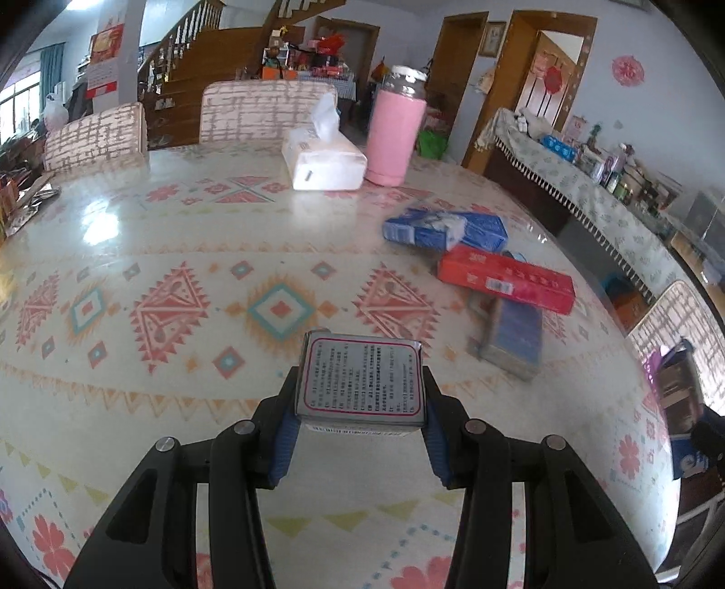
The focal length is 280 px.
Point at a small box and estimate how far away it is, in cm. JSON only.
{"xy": [361, 377], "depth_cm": 9.9}
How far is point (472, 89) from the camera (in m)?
2.07
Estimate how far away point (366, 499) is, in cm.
12.5
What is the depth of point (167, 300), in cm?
18.5
